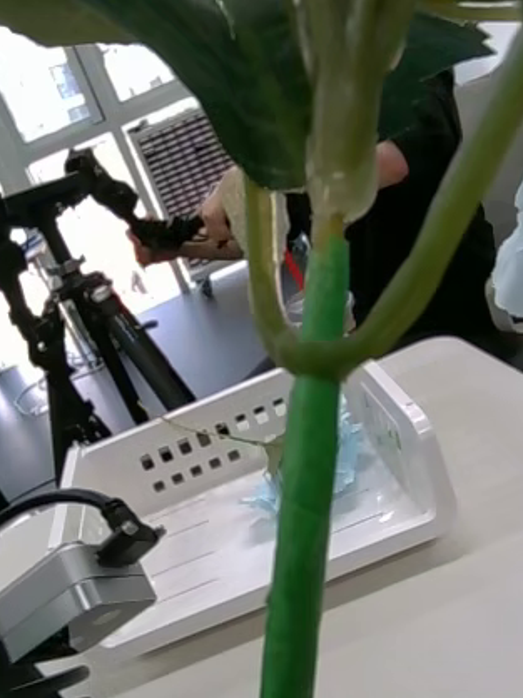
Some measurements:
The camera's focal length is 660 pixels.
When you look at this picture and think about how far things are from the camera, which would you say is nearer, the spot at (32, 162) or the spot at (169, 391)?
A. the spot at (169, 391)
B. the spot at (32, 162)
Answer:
A. the spot at (169, 391)
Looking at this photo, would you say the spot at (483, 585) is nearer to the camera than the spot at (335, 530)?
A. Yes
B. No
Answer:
A. Yes
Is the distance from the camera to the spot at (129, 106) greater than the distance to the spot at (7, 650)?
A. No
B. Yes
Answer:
B. Yes
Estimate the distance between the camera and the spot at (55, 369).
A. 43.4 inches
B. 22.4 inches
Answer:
A. 43.4 inches
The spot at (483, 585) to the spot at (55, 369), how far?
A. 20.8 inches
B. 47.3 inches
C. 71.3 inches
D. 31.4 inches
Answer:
D. 31.4 inches
